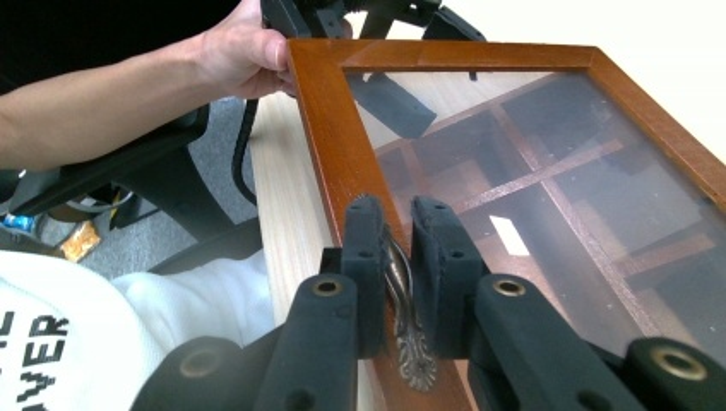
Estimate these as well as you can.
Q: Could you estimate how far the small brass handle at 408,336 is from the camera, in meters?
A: Its depth is about 0.093 m.
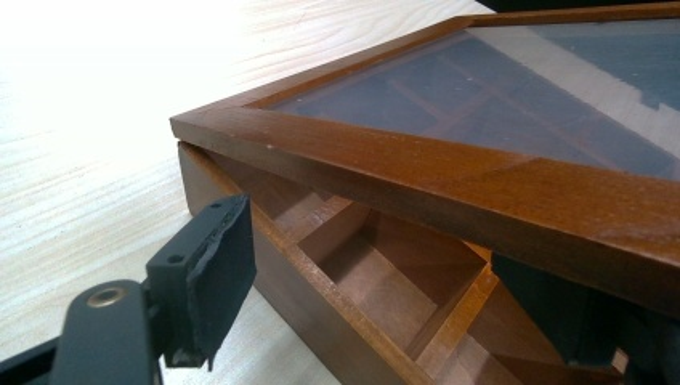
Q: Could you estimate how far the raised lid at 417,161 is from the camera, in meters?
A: Its depth is about 0.077 m.
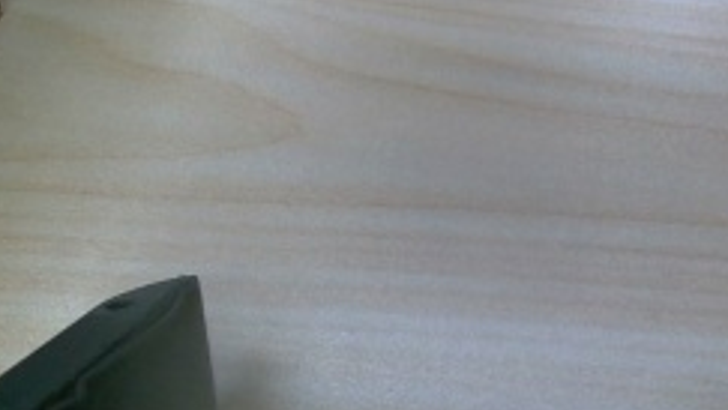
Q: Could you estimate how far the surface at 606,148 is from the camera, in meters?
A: Its depth is about 0.114 m.
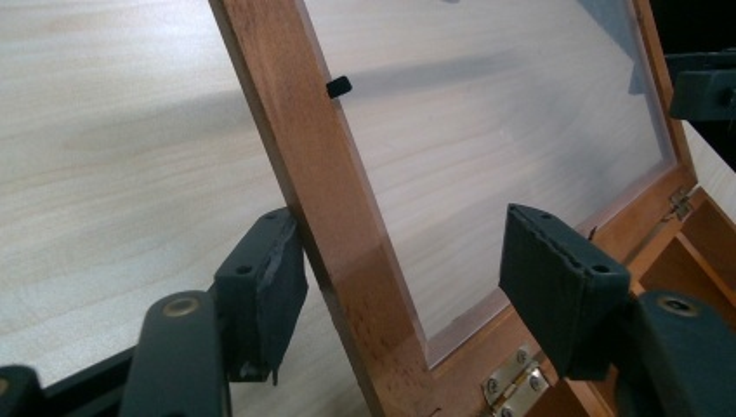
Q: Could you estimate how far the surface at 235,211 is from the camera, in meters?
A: Its depth is about 0.160 m.
